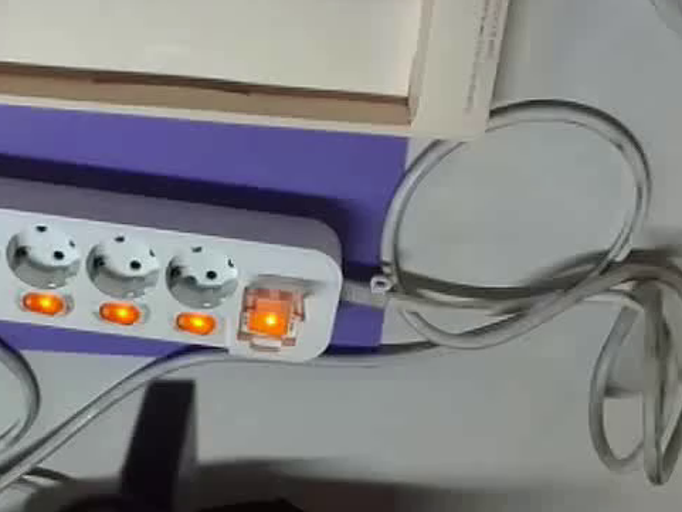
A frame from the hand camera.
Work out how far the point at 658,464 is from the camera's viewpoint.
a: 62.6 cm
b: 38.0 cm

a

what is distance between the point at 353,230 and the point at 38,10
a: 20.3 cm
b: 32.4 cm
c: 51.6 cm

a

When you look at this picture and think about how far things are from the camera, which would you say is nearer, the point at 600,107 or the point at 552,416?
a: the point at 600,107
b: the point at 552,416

a

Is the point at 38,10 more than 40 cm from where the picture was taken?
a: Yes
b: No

a

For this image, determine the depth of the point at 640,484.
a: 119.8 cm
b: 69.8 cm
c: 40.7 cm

b

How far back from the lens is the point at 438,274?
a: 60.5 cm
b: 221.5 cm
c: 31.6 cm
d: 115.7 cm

a

